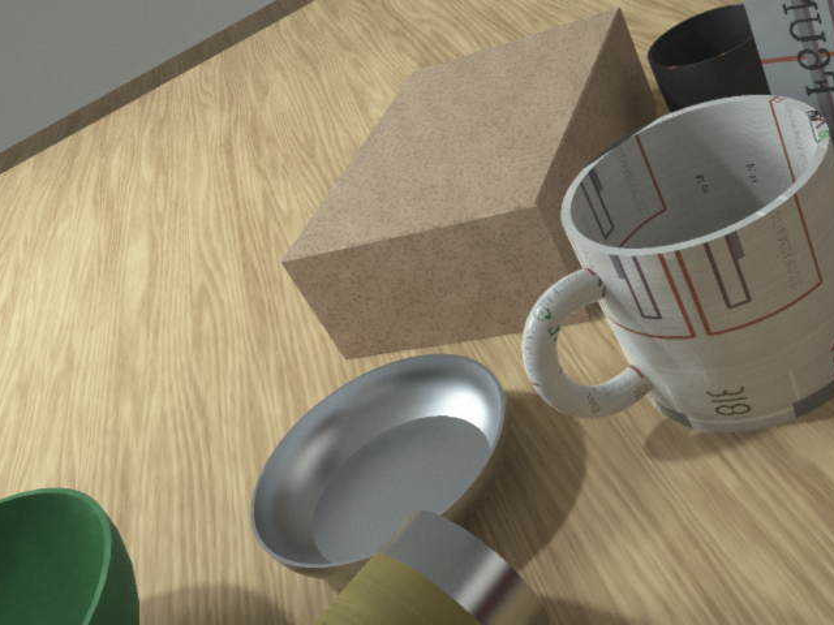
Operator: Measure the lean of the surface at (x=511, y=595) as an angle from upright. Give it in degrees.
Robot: 21 degrees
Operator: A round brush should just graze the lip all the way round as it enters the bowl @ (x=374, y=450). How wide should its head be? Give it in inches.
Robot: 3.5 in
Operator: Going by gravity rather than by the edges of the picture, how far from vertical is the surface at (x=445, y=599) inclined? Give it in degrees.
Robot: 51 degrees
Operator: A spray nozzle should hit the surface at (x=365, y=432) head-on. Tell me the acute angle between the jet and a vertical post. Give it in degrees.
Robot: 38 degrees
